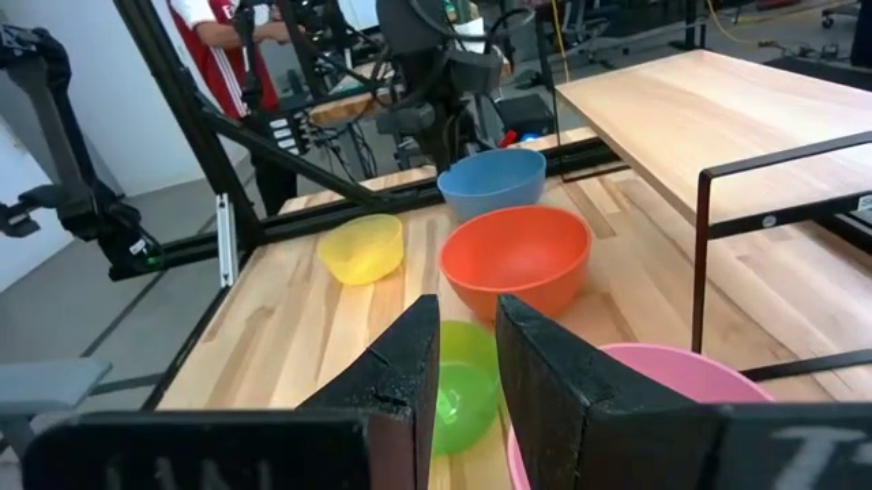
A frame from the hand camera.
Splitting the image down the middle, would the left piece hold less or more of the pink bowl at 698,376 than the right piece?
A) more
B) less
Answer: B)
If I poke the pink bowl at 698,376 on its right side, will it slide toward the centre of the photo?
A) no
B) yes
Answer: B)
